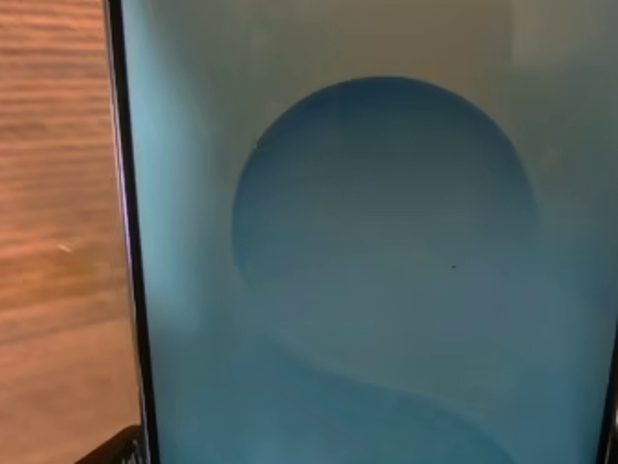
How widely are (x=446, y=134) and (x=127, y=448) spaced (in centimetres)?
6.1

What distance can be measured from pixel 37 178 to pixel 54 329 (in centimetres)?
4.4

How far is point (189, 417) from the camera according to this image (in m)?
0.090

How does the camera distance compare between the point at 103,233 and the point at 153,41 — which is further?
the point at 103,233

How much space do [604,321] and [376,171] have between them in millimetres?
39

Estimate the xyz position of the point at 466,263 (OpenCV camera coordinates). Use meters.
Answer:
(0.022, 0.004, 0.080)

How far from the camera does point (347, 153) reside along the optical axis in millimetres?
78

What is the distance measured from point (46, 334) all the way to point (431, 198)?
119mm

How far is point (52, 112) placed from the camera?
5.01 inches

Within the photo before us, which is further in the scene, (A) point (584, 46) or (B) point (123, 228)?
(B) point (123, 228)

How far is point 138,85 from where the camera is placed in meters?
0.078

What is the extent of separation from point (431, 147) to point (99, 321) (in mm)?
118

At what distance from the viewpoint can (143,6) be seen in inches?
2.95

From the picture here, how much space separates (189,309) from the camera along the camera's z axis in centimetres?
8.5

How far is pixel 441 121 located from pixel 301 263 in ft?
0.087

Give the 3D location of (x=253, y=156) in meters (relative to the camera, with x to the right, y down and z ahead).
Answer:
(-0.007, -0.010, 0.079)

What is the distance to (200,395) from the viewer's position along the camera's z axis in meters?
0.089

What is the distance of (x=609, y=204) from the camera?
0.250 feet

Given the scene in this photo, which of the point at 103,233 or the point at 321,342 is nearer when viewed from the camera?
the point at 321,342

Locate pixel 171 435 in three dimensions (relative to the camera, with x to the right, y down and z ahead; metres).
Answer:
(-0.020, 0.030, 0.091)

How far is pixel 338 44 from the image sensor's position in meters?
0.074
